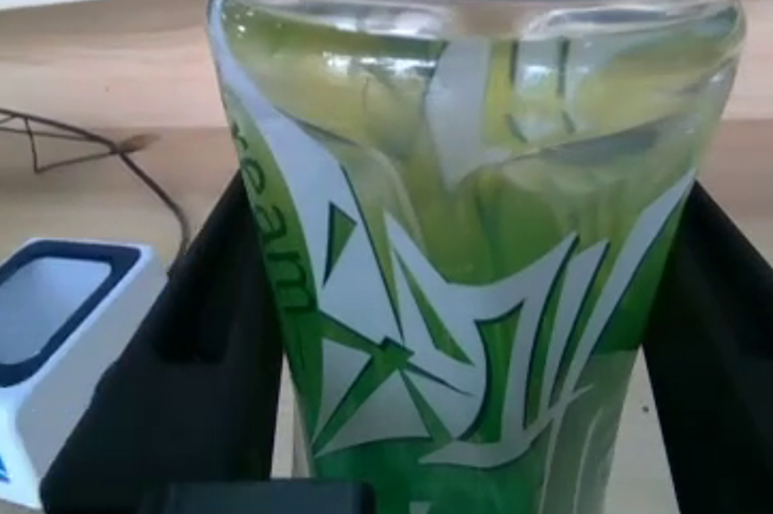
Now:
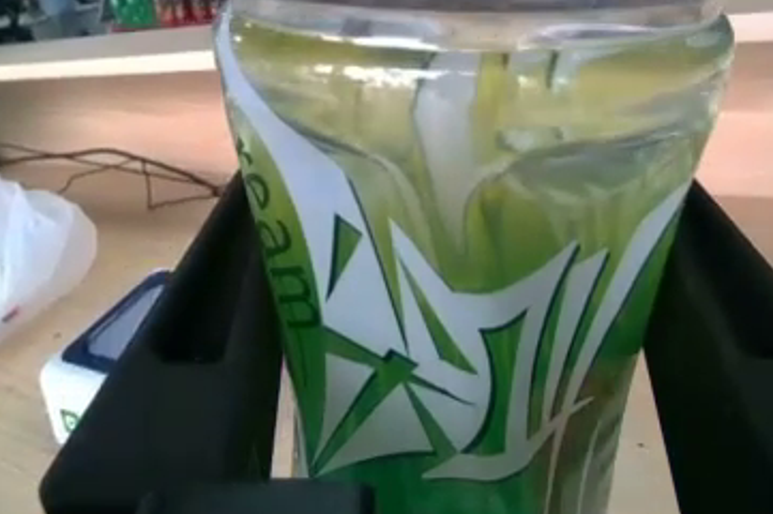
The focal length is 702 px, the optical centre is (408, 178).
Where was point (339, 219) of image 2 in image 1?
moved
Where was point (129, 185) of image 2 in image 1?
[10, 146]
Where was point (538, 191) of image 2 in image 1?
moved
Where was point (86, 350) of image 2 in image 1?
out of view
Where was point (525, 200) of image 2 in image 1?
moved
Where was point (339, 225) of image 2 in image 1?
moved
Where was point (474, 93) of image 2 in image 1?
moved
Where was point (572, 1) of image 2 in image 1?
moved
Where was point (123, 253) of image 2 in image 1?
out of view
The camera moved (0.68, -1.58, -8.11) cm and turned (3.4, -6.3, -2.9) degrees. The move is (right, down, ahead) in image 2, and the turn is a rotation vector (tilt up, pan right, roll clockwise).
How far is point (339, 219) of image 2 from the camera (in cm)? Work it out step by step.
Same point in image 1: it moved, so can't triangulate
Depth ≈ 8.2 cm
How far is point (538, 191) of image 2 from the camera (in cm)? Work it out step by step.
Same point in image 1: it moved, so can't triangulate
Depth ≈ 7.8 cm
